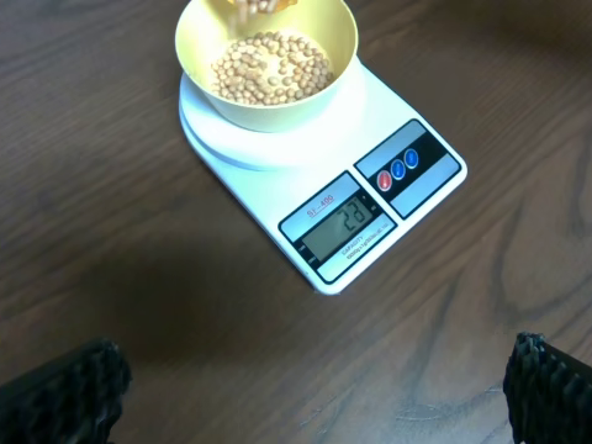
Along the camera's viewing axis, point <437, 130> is 32.9 centimetres out.
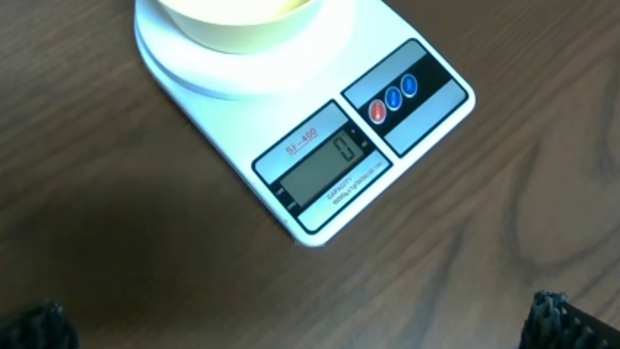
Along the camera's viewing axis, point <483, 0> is 35.5 centimetres out.
